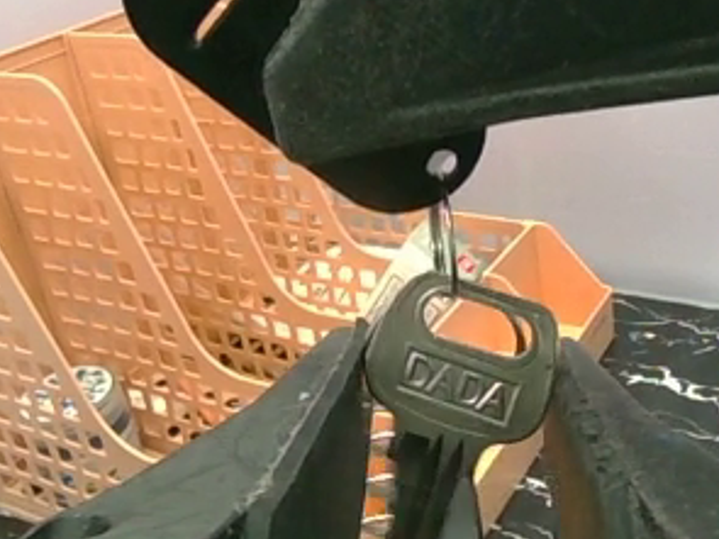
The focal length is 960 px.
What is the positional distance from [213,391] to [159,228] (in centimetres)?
14.0

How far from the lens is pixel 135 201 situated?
0.70 meters

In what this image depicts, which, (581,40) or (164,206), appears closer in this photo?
(581,40)

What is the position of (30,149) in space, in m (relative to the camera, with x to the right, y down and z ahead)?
(-0.197, -0.072, 0.598)

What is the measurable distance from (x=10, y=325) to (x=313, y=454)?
48.7cm

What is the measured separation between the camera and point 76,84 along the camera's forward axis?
0.66m

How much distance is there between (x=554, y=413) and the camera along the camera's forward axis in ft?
0.35

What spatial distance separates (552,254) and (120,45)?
13.12 inches

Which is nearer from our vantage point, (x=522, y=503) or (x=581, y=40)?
(x=581, y=40)

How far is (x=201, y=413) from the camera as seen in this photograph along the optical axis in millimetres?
636

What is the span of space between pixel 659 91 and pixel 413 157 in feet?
0.10

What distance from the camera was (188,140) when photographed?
2.093 feet

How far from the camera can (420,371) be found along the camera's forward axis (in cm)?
13.0

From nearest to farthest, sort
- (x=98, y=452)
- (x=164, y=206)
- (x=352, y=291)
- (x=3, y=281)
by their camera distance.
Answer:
1. (x=3, y=281)
2. (x=98, y=452)
3. (x=164, y=206)
4. (x=352, y=291)

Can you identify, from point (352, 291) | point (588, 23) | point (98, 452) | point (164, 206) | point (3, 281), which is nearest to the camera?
point (588, 23)

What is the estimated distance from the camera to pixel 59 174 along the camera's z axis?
59.3 centimetres

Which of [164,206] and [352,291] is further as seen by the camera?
[352,291]

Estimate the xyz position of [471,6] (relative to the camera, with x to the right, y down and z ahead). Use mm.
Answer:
(12, -29, 104)

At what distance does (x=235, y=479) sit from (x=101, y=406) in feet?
1.80

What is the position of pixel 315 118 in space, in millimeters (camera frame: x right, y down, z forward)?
(-5, -17, 108)

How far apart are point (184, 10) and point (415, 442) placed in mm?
65

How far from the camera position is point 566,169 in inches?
31.53

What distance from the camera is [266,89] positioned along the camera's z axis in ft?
0.36
